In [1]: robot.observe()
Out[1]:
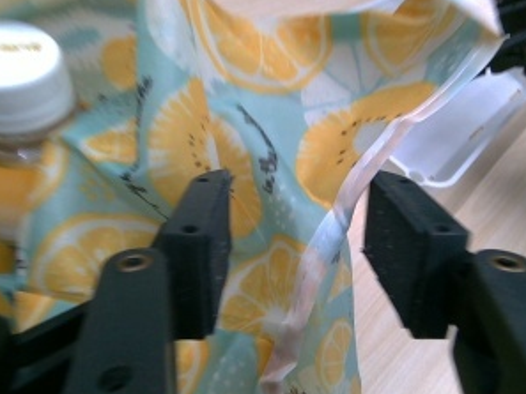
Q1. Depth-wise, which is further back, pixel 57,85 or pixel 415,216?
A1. pixel 57,85

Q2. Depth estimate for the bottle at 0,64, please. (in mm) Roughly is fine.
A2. 106 millimeters

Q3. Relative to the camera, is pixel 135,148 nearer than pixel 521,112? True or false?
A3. true

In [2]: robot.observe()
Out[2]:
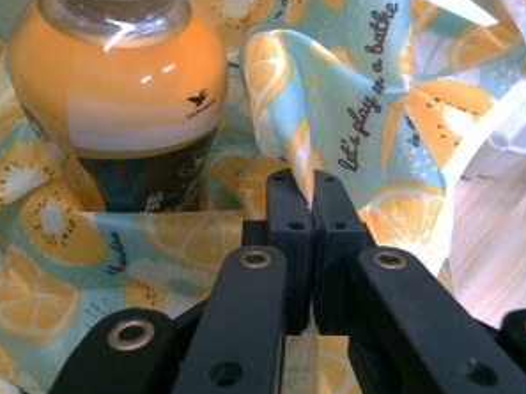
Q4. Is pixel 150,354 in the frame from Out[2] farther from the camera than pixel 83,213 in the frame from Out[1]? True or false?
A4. false

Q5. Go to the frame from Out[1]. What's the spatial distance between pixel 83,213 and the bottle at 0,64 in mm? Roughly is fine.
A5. 45 millimeters

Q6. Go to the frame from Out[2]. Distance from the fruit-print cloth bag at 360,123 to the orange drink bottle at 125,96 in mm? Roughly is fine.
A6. 71 millimeters

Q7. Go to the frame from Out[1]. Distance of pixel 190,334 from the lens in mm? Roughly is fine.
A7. 83 millimeters

